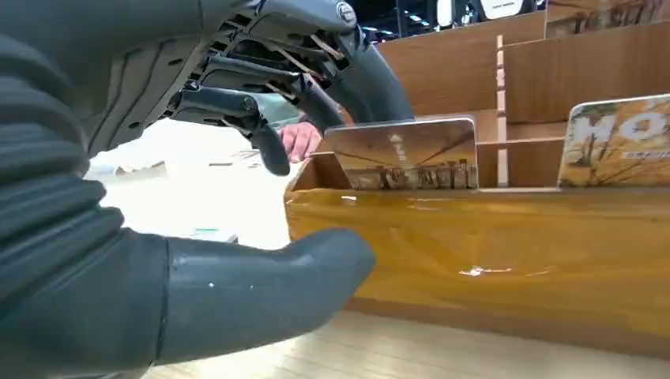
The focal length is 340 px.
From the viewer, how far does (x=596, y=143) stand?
0.352ft

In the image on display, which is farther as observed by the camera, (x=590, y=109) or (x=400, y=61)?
(x=400, y=61)

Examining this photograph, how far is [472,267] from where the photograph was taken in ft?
0.47

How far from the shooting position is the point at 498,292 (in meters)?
0.14

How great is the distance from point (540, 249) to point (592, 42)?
0.15 meters

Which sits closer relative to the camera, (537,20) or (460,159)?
(460,159)

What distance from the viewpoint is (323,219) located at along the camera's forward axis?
0.17 metres

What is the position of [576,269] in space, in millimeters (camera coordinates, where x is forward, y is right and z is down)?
(128, 92, 30)

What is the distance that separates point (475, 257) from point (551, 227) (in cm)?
3.1

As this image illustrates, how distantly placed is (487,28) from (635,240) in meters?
0.18

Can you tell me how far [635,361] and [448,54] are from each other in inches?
8.16

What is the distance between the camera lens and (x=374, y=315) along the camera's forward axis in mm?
173

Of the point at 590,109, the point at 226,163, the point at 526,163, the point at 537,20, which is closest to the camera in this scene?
the point at 590,109

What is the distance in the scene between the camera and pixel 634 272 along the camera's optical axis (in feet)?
0.40

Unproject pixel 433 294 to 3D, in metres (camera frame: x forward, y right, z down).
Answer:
(0.158, 0.046, 0.047)

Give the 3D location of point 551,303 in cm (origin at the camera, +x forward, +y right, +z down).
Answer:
(13.7, 8.8, 4.5)

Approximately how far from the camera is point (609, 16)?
19.4 centimetres

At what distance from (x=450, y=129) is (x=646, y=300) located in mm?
94

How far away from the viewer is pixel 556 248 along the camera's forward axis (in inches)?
5.06

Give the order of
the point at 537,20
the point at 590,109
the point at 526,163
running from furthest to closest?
1. the point at 537,20
2. the point at 526,163
3. the point at 590,109

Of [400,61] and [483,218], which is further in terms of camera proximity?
[400,61]

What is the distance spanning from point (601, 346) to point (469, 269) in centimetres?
5.6

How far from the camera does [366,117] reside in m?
0.15
